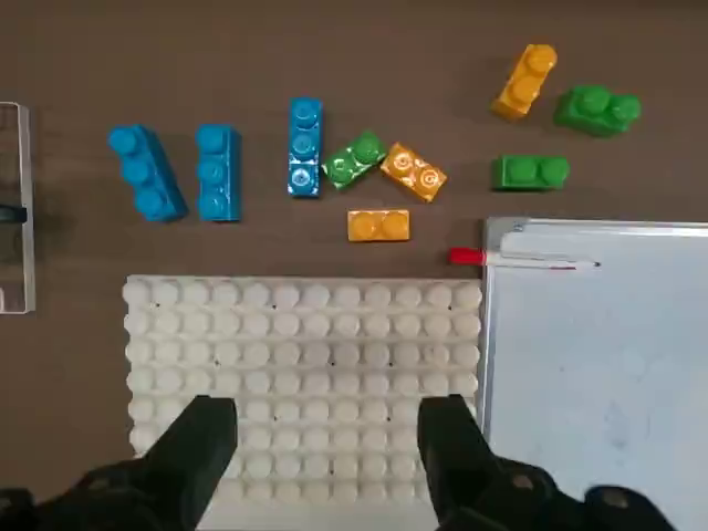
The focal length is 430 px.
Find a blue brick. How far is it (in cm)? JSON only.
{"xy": [305, 110], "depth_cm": 41.0}
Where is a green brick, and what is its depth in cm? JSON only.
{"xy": [589, 110], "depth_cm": 41.5}
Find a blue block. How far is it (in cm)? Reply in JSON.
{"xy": [146, 170], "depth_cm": 41.6}
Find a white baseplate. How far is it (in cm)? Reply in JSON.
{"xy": [325, 362], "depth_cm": 45.1}
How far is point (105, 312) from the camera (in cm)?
48.3
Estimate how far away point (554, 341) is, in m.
0.46
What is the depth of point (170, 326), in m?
0.45
